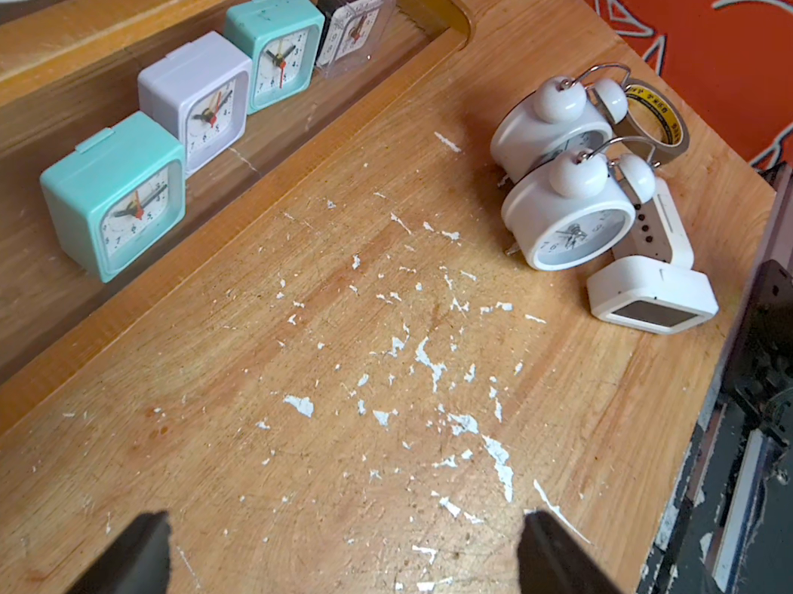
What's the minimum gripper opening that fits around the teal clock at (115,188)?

7.4 centimetres

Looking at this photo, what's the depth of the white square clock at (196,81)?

27.3 centimetres

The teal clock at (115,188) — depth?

23.0 centimetres

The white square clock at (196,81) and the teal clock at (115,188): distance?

7.7 centimetres

